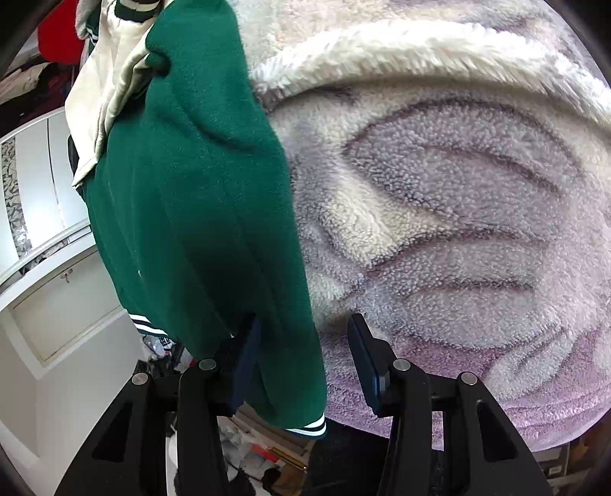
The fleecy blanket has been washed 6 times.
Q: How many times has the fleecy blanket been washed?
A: 6 times.
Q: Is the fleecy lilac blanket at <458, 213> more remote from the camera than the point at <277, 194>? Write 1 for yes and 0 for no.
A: 0
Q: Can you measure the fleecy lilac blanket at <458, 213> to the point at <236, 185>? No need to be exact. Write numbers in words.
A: Ten centimetres
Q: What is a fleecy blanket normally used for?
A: Keeping a person warm.
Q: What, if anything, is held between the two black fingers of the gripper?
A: Nothing appears to be held.
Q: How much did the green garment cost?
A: The photo cannot tell.
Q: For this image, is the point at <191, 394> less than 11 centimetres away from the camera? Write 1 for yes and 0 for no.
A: 1
